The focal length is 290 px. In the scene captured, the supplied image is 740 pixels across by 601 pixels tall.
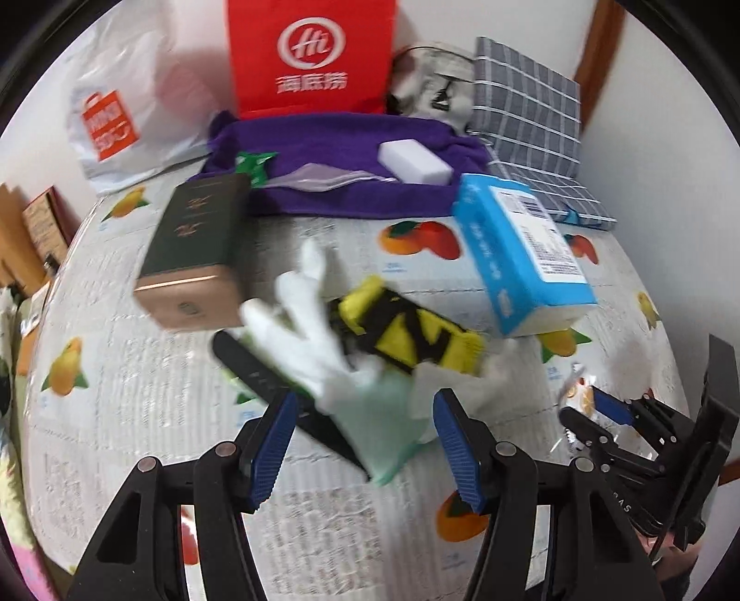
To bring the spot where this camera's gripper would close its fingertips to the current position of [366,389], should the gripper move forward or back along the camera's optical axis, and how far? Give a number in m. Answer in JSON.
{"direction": "forward", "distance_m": 0.023}

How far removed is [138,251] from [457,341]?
1.071 feet

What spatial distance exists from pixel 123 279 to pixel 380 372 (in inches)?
10.87

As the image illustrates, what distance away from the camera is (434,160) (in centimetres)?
28.9

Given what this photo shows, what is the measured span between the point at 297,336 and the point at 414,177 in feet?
0.76

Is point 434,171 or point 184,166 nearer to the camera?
point 434,171

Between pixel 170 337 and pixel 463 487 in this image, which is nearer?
pixel 463 487

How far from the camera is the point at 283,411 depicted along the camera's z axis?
9.6 centimetres

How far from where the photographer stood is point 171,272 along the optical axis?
15.2 centimetres

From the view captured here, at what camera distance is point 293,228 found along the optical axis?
0.26 meters

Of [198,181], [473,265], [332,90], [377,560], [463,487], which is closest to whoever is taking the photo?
[463,487]

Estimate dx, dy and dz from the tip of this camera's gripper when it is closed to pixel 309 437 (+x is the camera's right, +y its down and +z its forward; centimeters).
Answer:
(-3.4, 3.5, 3.0)

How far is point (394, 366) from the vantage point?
0.16m

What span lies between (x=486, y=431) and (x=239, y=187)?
233mm

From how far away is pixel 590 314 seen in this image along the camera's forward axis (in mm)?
251

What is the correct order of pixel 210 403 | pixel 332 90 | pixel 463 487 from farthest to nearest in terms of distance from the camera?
1. pixel 332 90
2. pixel 210 403
3. pixel 463 487

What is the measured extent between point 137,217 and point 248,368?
290 millimetres

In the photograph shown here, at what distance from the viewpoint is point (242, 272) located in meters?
0.18

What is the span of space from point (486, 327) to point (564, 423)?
10.9cm

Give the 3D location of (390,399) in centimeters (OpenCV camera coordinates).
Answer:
(1.4, 4.4, 15.9)

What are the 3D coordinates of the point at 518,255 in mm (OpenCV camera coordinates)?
(119, -51, 195)

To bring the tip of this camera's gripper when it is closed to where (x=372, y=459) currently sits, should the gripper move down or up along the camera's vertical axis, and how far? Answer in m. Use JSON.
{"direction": "down", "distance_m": 0.046}

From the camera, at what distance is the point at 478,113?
30.2 cm

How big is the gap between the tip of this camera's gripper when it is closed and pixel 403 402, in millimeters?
40

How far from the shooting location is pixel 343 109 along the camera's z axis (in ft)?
1.11

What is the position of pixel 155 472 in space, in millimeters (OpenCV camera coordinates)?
(-61, 44, 57)

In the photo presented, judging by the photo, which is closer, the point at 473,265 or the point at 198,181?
the point at 198,181
